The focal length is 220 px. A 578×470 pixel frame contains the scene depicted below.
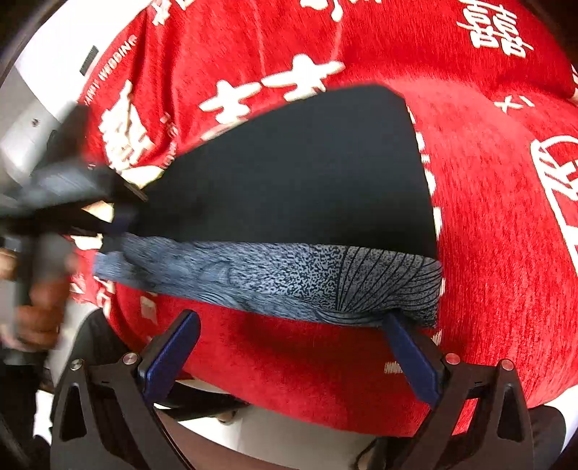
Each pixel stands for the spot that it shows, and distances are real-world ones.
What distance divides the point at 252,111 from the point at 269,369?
469 millimetres

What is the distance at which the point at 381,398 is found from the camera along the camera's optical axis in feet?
0.33

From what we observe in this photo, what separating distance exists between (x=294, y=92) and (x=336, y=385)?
18.28 inches

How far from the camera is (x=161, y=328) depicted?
0.666ft

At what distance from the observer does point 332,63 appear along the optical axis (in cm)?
32.4

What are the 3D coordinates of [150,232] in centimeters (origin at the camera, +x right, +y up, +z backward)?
(-14.6, 0.4, -20.4)

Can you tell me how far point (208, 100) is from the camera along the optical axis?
454 millimetres

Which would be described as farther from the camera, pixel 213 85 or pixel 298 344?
pixel 213 85

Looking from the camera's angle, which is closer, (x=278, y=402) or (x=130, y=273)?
(x=278, y=402)

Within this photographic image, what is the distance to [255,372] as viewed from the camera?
150 mm

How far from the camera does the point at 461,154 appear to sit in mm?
141

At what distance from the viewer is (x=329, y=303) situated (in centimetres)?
11.0

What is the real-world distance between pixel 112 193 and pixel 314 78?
40.9cm

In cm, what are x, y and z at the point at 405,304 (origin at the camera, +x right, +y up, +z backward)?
(5.6, -3.3, -9.4)

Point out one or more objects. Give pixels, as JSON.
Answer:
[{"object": "red cloth", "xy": [499, 224]}, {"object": "pants", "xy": [300, 181]}]

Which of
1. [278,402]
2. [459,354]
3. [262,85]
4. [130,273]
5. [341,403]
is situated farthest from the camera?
[262,85]

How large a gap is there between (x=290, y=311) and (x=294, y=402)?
0.08 meters

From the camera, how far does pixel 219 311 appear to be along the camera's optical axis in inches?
6.59
